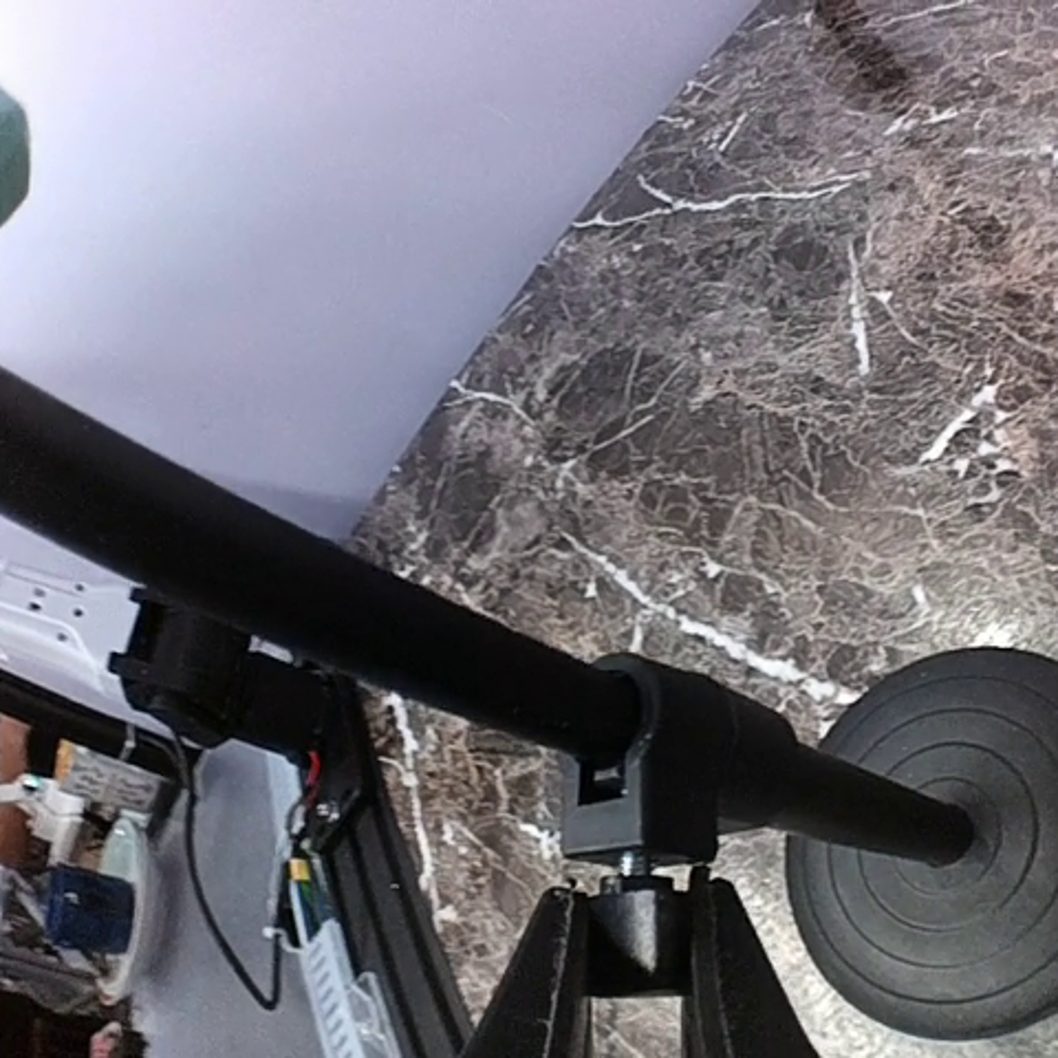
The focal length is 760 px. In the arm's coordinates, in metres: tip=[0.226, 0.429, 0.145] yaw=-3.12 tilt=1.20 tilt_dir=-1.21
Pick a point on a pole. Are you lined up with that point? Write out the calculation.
Pole: pixel (281, 596)
Spot straight below the gripper: (933, 935)
Error right in the image ≈ 0.007 m (measured in the arm's xy plane; from this camera angle, the point appears left of the landing spot)
Error up in the image ≈ 0.021 m
Image right, in the arm's axes = (cos(yaw), sin(yaw)) = (cos(-3.12), sin(-3.12)) = (-1.000, -0.022)
Image up, in the arm's axes = (-sin(yaw), cos(yaw)) = (0.022, -1.000)
Move = error right * image right + error up * image up = 0.007 * (-1.000, -0.022) + 0.021 * (0.022, -1.000) = (-0.007, -0.021) m
New position = tip + move = (0.226, 0.429) + (-0.007, -0.021) = (0.219, 0.408) m
Length of the move = sqrt((-0.007)^2 + (-0.021)^2) = 0.022 m
Lined up (within 0.02 m)? 0.022 >= 0.02, so no
